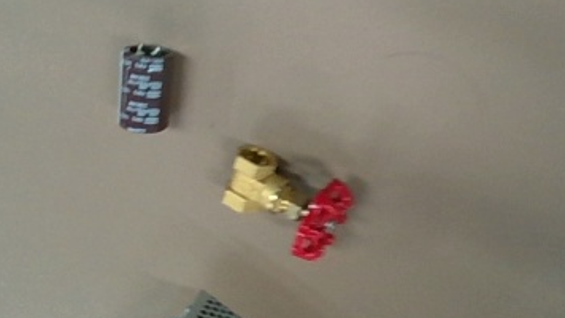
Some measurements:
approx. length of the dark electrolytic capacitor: 51 millimetres
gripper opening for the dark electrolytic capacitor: 28 millimetres
